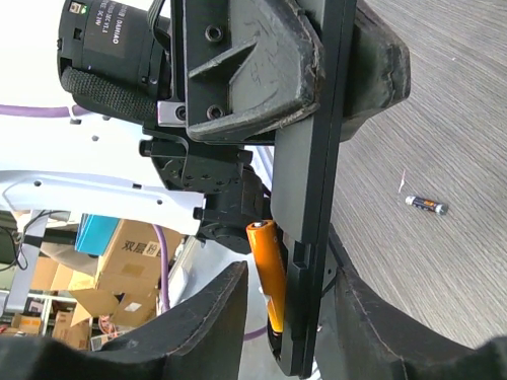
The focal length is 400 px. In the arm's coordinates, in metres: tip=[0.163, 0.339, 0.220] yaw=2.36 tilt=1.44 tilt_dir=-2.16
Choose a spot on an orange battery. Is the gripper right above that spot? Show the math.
Orange battery: pixel (268, 270)
Going straight down, the gripper lands at: (290, 271)
Error right in the image ≈ 0.004 m
Error up in the image ≈ -0.002 m
Image right, in the arm's axes = (cos(yaw), sin(yaw)) = (cos(2.36), sin(2.36)) = (-0.710, 0.704)
Image up, in the arm's axes = (-sin(yaw), cos(yaw)) = (-0.704, -0.710)
Move = error right × image right + error up × image up = 0.004 × (-0.710, 0.704) + (-0.002) × (-0.704, -0.710) = (-0.001, 0.004) m
Goal = tip + move = (0.163, 0.339) + (-0.001, 0.004) = (0.162, 0.343) m
Distance to move = √((-0.001)² + 0.004²) = 0.004 m
Lined up (within 0.02 m)? 0.004 < 0.02, so yes
